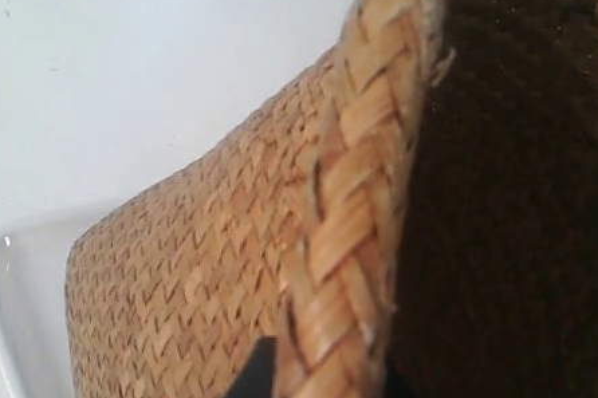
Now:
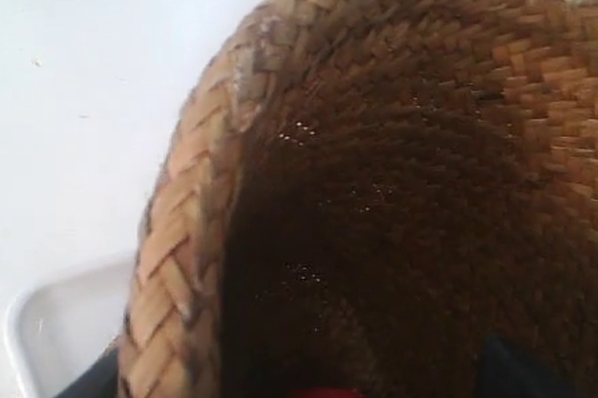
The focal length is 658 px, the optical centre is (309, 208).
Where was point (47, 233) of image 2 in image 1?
[15, 182]
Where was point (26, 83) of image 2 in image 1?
out of view
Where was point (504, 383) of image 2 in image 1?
on the gripper
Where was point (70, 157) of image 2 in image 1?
[39, 108]
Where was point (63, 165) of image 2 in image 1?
[32, 116]
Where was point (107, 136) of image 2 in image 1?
[77, 89]
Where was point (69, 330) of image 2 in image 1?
[34, 275]
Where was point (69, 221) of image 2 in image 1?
[36, 171]
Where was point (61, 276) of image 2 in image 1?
[27, 224]
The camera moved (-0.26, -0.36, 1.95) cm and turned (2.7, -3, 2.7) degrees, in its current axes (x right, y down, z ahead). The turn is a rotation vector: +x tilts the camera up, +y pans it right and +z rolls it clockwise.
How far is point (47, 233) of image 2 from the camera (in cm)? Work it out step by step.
In image 1: (15, 182)
Lens distortion: small
With the camera's turn undone = (15, 182) rotated by (-2.7, 3, -2.7) degrees = (55, 226)
Disparity in x = 55 − 47 = 8 px, too small to triangulate
Depth by eye ≈ 38.2 cm
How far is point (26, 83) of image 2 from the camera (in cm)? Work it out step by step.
In image 1: out of view, so can't triangulate
Depth by eye ≈ 43.6 cm
